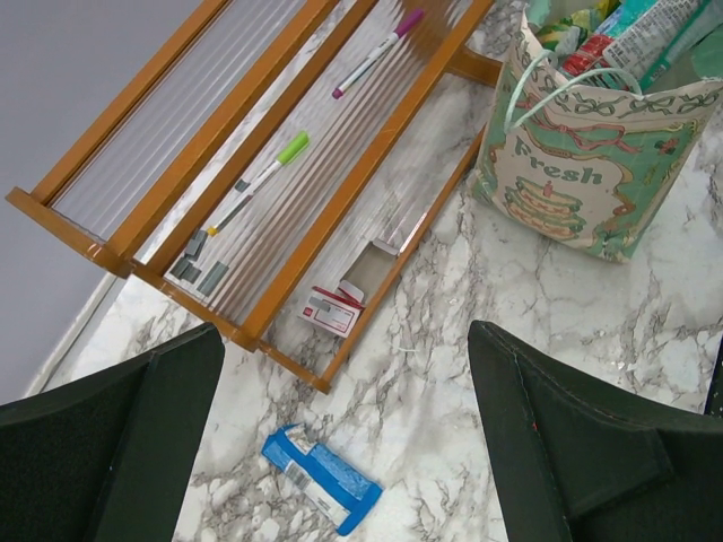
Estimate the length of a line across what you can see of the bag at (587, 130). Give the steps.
Actual size ~ 16.5 cm
Endpoints: (498, 80), (673, 179)
Apparent size = sqrt((673 - 498)**2 + (179 - 80)**2) = 201 px
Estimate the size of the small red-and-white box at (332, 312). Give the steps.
Actual size ~ 6.3 cm
Endpoints: (307, 300), (354, 322)
Apparent size = sqrt((354 - 307)**2 + (322 - 300)**2) = 52 px
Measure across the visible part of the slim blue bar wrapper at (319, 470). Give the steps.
Actual size ~ 12.8 cm
Endpoints: (278, 429), (364, 515)
Apparent size = sqrt((364 - 278)**2 + (515 - 429)**2) = 122 px
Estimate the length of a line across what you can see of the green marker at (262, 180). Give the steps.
Actual size ~ 13.8 cm
Endpoints: (210, 234), (307, 135)
Apparent size = sqrt((307 - 210)**2 + (234 - 135)**2) = 139 px
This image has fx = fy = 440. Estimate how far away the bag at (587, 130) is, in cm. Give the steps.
Distance = focal length * actual size / apparent size = 440 * 16.5 / 201 = 36.1 cm
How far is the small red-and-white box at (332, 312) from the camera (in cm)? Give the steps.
Distance = focal length * actual size / apparent size = 440 * 6.3 / 52 = 53.3 cm
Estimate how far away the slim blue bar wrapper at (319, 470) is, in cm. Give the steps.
Distance = focal length * actual size / apparent size = 440 * 12.8 / 122 = 46.2 cm
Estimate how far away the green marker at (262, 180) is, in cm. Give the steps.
Distance = focal length * actual size / apparent size = 440 * 13.8 / 139 = 43.7 cm
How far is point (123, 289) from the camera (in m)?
0.62
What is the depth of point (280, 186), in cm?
47.3
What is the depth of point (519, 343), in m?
0.12
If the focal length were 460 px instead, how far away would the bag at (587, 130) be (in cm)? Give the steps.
Distance = focal length * actual size / apparent size = 460 * 16.5 / 201 = 37.8 cm
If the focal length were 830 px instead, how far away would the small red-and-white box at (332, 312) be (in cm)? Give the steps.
Distance = focal length * actual size / apparent size = 830 * 6.3 / 52 = 100.6 cm
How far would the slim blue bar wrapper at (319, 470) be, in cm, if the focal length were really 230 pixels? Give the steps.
Distance = focal length * actual size / apparent size = 230 * 12.8 / 122 = 24.1 cm
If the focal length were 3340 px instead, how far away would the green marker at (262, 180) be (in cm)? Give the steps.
Distance = focal length * actual size / apparent size = 3340 * 13.8 / 139 = 331.6 cm
